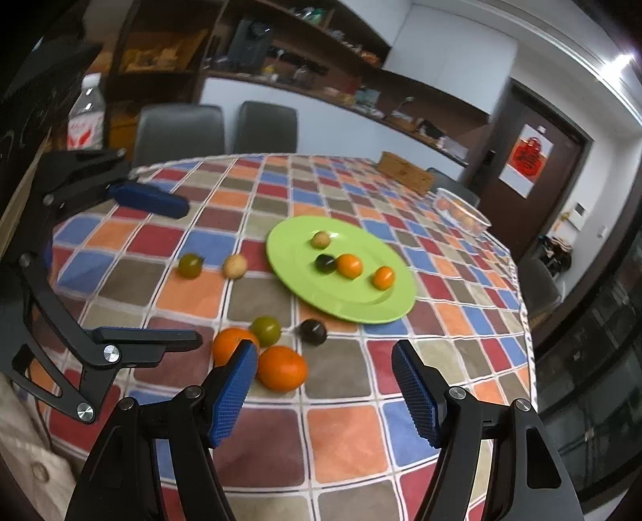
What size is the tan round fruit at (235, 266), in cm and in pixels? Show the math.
Real span ~ 2.7 cm
Edges: (235, 254), (235, 279)
Span in the image = 279 - 254 = 25 px
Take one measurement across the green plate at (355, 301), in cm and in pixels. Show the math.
Real span ~ 21.5 cm
Edges: (269, 233), (412, 305)
Span in the image = sqrt((412 - 269)**2 + (305 - 233)**2) = 160 px
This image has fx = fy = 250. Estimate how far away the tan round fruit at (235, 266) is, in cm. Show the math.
Depth = focal length * real span / span in the image = 250 * 2.7 / 25 = 27.0 cm
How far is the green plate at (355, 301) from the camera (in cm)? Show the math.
Depth = focal length * real span / span in the image = 250 * 21.5 / 160 = 33.6 cm
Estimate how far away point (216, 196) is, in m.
0.396
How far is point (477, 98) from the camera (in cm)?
127.7
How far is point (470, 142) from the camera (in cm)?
168.4
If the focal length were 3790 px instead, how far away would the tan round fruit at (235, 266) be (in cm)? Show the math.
Depth = focal length * real span / span in the image = 3790 * 2.7 / 25 = 409.3 cm
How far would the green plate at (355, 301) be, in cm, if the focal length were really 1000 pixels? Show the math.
Depth = focal length * real span / span in the image = 1000 * 21.5 / 160 = 134.4 cm
